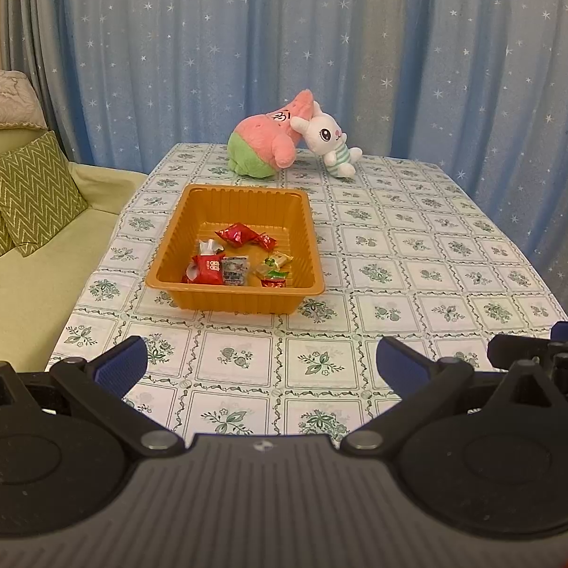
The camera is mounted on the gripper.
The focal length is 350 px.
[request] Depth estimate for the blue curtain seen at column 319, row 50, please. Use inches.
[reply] Estimated at 36.3 inches.
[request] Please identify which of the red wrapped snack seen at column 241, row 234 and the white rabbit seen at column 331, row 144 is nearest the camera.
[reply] The closer one is the red wrapped snack.
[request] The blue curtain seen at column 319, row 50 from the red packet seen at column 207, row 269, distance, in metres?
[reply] approx 0.821 metres
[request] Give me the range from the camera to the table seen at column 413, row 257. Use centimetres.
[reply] Depth: 57.5 centimetres.
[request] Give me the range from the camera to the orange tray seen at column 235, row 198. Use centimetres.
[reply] Maybe 61.3 centimetres.
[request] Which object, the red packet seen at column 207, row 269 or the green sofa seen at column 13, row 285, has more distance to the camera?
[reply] The green sofa, I'd say.
